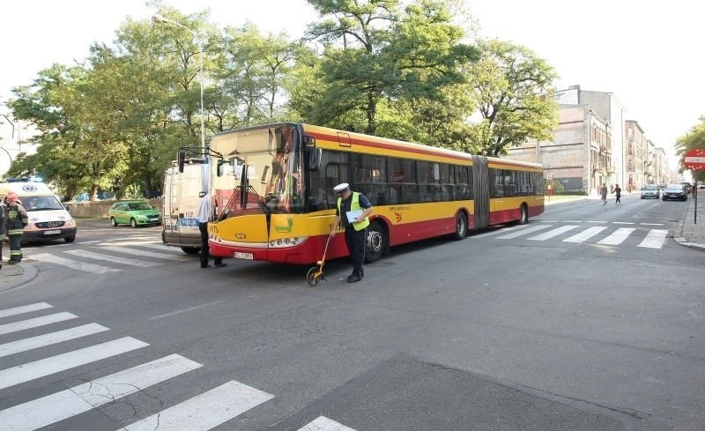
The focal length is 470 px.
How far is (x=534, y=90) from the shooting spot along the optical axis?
3997cm

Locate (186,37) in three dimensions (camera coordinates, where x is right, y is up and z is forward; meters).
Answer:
(-11.11, 11.91, 31.53)

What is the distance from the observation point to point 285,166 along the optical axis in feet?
28.2

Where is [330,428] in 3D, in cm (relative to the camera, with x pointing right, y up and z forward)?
(-16, -150, 331)

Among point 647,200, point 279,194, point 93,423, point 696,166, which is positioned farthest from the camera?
point 647,200

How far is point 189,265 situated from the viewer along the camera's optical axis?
1127 centimetres

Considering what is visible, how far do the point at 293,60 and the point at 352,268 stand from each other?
885 inches

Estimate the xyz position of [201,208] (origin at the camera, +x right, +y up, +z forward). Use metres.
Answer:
(-3.40, 0.16, 10.61)

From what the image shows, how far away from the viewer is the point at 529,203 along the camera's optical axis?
2047cm

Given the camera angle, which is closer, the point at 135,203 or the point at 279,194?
the point at 279,194

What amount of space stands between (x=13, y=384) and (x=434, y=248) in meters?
10.1

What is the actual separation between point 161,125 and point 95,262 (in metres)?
22.3

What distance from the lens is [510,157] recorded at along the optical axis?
234 ft

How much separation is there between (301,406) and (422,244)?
1058 centimetres

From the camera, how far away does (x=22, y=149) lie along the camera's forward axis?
66500 millimetres

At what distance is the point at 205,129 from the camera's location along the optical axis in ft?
103

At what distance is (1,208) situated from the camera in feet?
37.7

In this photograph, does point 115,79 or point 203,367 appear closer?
point 203,367

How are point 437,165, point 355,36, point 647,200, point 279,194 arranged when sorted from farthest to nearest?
point 647,200 → point 355,36 → point 437,165 → point 279,194

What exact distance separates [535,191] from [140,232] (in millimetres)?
19050

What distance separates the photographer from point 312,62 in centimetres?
2797

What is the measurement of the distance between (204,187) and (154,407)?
29.6ft

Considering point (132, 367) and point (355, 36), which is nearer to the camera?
point (132, 367)
